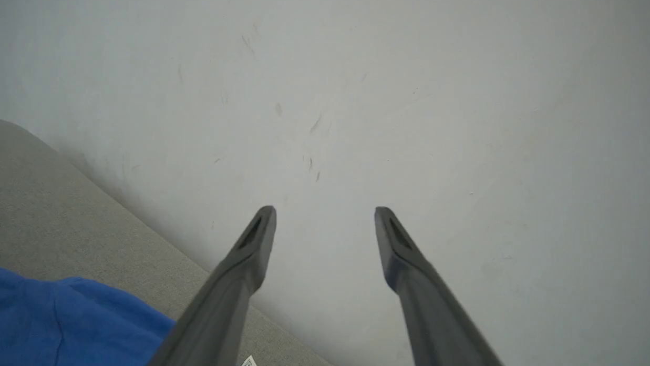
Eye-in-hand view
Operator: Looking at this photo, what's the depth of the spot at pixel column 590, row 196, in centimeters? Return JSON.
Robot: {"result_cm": 25.6}
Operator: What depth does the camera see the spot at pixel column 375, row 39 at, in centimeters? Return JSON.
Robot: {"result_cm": 29.1}
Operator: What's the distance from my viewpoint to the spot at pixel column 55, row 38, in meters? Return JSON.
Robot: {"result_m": 0.499}
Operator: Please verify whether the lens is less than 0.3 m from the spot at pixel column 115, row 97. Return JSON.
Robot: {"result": false}
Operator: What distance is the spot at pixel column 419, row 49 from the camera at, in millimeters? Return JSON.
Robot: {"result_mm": 278}
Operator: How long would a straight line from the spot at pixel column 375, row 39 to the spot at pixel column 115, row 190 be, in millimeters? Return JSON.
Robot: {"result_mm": 605}
